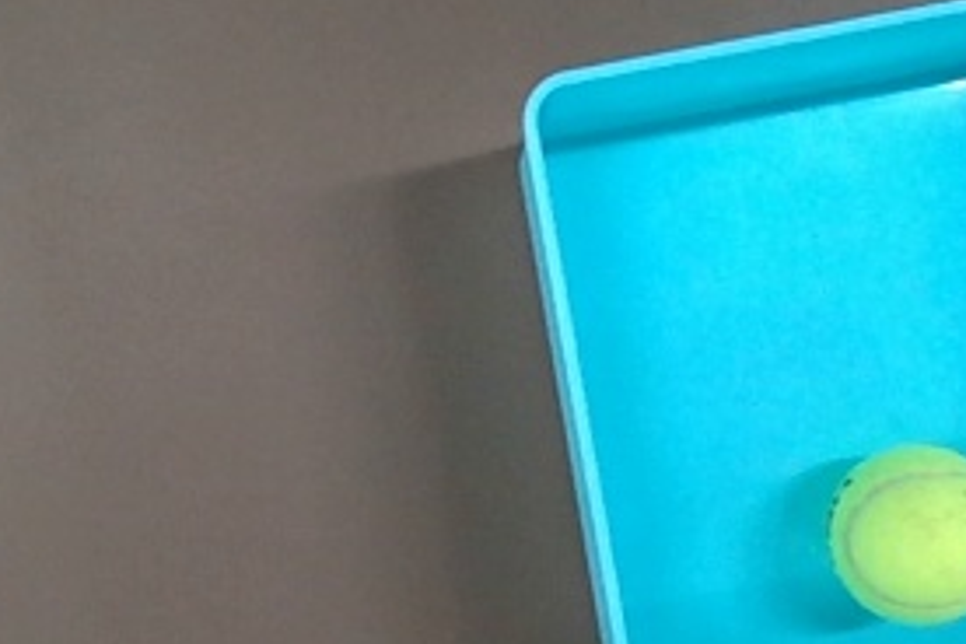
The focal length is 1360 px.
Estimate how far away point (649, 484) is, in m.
0.532
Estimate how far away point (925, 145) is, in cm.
52.3
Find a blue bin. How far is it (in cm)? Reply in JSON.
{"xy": [582, 470], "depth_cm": 45.0}
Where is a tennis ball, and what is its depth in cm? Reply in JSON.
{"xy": [922, 537], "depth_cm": 47.5}
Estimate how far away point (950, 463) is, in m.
0.489
